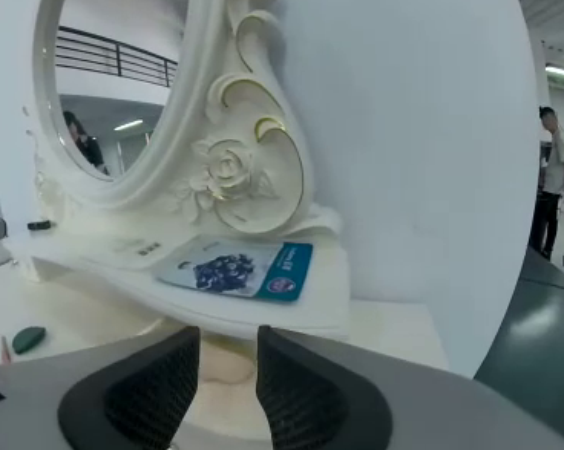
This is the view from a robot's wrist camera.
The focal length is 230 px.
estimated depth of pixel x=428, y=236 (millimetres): 278
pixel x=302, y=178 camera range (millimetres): 238
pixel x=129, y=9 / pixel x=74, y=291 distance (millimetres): 5092
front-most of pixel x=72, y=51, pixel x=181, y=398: pixel x=181, y=398
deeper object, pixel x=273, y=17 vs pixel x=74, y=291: pixel x=74, y=291
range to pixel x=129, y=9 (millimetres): 2561
